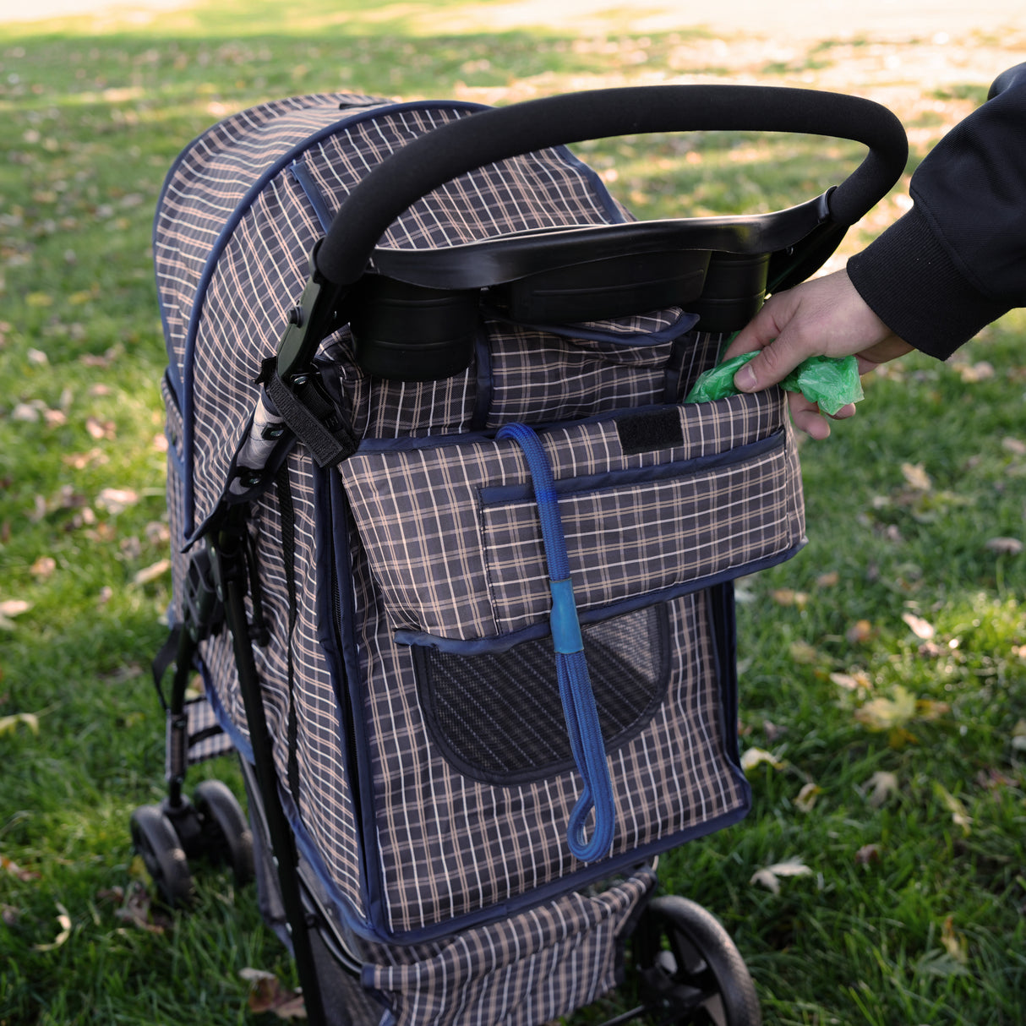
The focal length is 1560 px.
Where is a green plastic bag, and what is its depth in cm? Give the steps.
Position in the image: (804, 379)
Edge pixels: (695, 382), (861, 382)
Span in the image = 861 - 695 = 166 px
Actual span ~ 13.7 cm
Depth = focal length * actual span / span in the image = 1560 * 13.7 / 166 = 128.7 cm
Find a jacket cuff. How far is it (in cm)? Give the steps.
Position in the image: (921, 288)
Edge pixels: (870, 243), (971, 338)
Span in the image = sqrt((971 - 870)**2 + (338 - 243)**2) = 139 px
Actual span ~ 11.1 cm
Depth = focal length * actual span / span in the image = 1560 * 11.1 / 139 = 124.6 cm
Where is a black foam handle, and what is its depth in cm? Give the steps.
Position in the image: (610, 122)
Edge pixels: (348, 196), (886, 110)
Span in the image = sqrt((886 - 348)**2 + (196 - 110)**2) = 545 px
Actual span ~ 35.9 cm
Depth = focal length * actual span / span in the image = 1560 * 35.9 / 545 = 102.8 cm
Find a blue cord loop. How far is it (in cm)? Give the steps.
Position in the image: (570, 664)
Edge pixels: (524, 423), (602, 854)
Span in the image = sqrt((602 - 524)**2 + (854 - 423)**2) = 438 px
Actual span ~ 33.3 cm
Depth = focal length * actual span / span in the image = 1560 * 33.3 / 438 = 118.6 cm
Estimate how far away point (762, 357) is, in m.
1.28
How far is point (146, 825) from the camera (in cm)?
174.2
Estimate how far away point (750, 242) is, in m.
1.18
